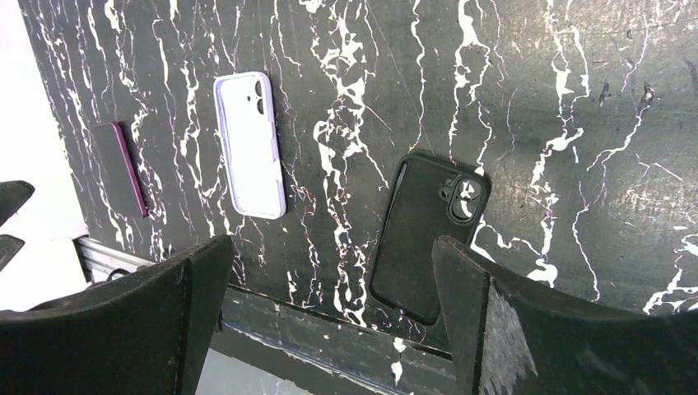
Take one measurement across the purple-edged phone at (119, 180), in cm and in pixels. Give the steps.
Physical size ~ 14.8 cm
Opposite edges: (101, 124), (131, 217)
Size in the image = sqrt((131 - 101)**2 + (217 - 124)**2) = 98 px
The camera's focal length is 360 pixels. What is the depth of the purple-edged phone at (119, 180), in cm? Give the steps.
Distance from the camera = focal length * physical size / size in the image = 360 * 14.8 / 98 = 54.4 cm
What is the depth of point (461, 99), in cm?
26.4
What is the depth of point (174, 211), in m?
0.502
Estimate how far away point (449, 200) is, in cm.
28.7
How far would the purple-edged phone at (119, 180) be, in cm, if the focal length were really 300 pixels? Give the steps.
Distance from the camera = focal length * physical size / size in the image = 300 * 14.8 / 98 = 45.3 cm
